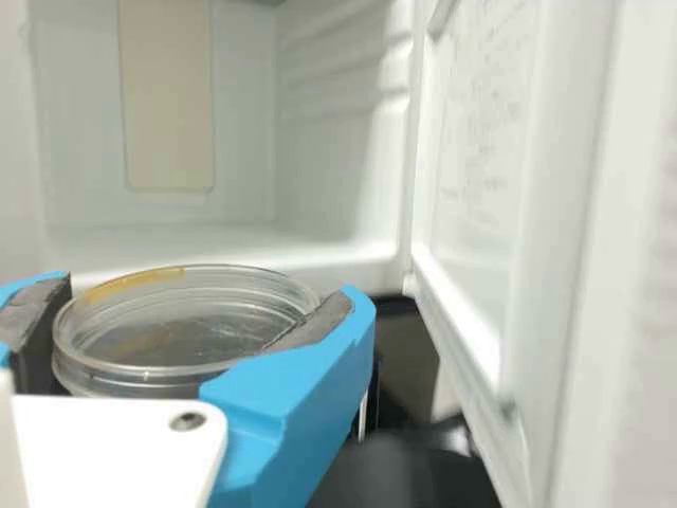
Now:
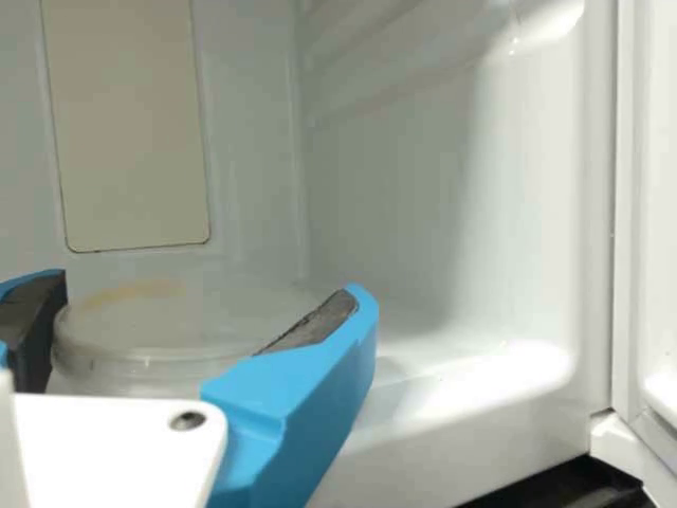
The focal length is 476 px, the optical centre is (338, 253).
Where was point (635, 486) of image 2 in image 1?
[413, 301]
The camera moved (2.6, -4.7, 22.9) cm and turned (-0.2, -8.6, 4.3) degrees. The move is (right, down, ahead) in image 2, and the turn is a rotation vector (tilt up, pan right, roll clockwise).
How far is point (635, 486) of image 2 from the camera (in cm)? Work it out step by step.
Match in image 1: (413, 301)
Lens distortion: small
Corrected for the turn = (413, 301) rotated by (0.2, 8.6, -4.3) degrees = (492, 292)
Shift in y = 292 - 486 = -194 px
Pixels from centre = 292 - 253 = 39 px
Depth = (focal length · move down - pixels from centre · move ahead) / shift = (476 · (-4.7) - 39 · 22.9) / (-194) = (-2237.2 - 893.1) / (-194) = -3130.3 / (-194) = 16.1 cm
